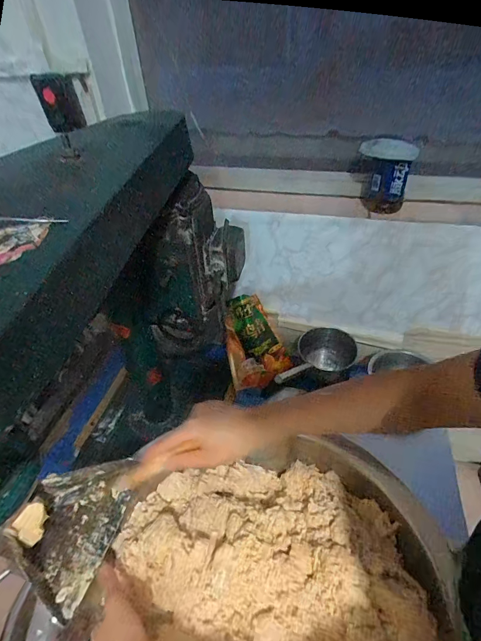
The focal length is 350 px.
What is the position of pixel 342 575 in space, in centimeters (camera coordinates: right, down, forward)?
(11.4, 28.6, 38.8)

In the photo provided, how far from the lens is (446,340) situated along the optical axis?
0.96m

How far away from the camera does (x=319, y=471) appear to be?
524 millimetres

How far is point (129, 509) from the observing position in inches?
19.51

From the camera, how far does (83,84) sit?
0.75m

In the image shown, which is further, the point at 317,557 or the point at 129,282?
the point at 129,282

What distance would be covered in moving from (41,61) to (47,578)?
2.981ft

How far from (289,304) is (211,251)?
377mm

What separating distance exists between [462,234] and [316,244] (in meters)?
0.31

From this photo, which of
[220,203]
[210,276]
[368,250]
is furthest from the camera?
[220,203]

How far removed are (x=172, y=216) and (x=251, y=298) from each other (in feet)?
1.28

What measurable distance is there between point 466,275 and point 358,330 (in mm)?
295

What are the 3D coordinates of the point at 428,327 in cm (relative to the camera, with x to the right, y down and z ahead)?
(51.2, 1.8, 94.6)

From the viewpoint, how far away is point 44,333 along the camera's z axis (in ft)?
2.43

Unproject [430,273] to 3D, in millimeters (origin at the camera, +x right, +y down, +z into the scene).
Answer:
(468, -116, 850)

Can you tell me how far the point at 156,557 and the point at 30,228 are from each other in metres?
0.41

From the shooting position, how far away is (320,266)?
905 millimetres

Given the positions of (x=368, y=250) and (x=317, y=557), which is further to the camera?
(x=368, y=250)

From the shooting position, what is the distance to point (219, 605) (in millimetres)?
422

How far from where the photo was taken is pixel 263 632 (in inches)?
15.47

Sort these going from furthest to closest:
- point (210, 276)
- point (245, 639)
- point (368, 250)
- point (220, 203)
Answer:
point (220, 203) → point (368, 250) → point (210, 276) → point (245, 639)

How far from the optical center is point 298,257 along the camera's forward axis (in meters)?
0.90

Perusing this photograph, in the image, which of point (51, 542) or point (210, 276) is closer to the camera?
point (51, 542)
